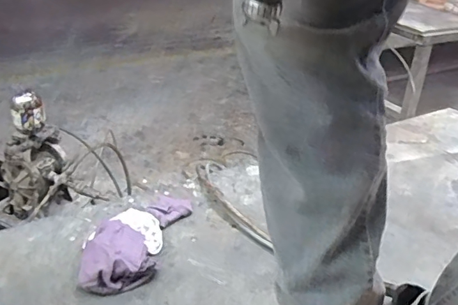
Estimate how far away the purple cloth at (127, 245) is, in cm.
87.2
